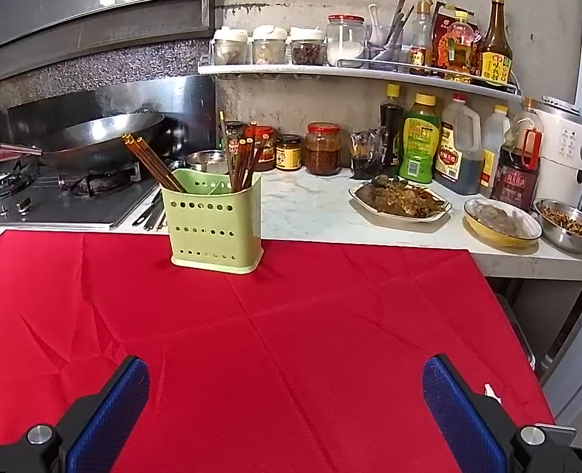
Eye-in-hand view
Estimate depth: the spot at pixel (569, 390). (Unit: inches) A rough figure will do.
Roughly 30 inches
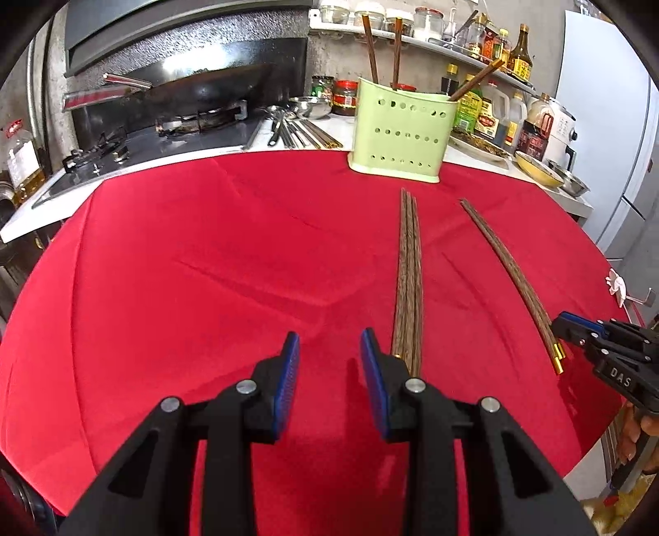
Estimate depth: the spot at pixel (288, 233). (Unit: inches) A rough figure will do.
Roughly 9 inches
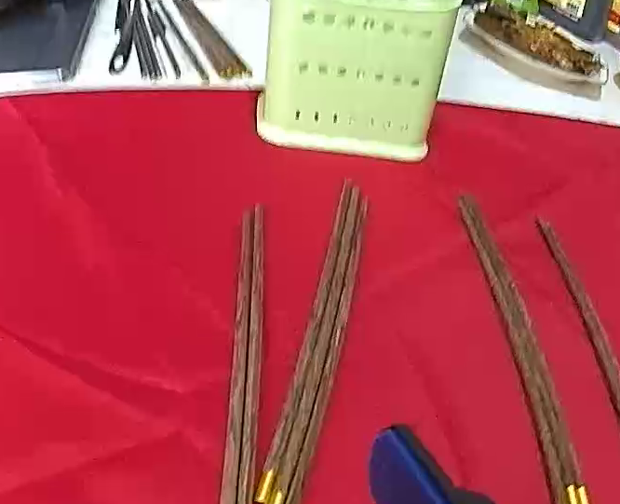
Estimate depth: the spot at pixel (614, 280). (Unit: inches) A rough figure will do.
Roughly 16 inches
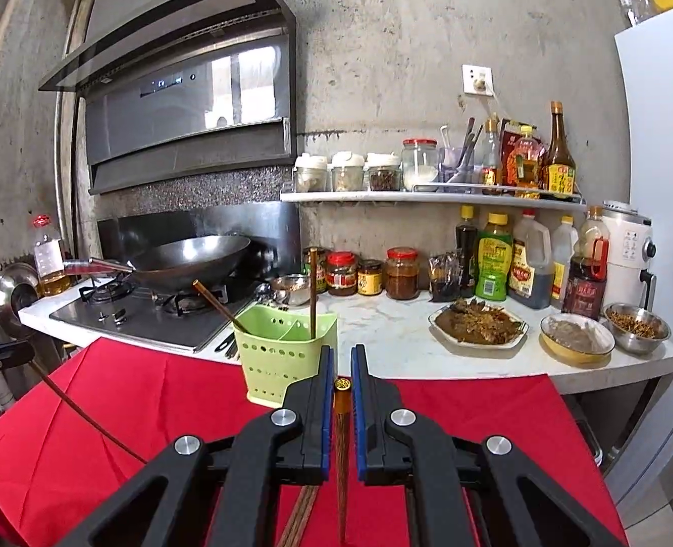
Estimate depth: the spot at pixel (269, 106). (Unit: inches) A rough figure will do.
Roughly 30 inches
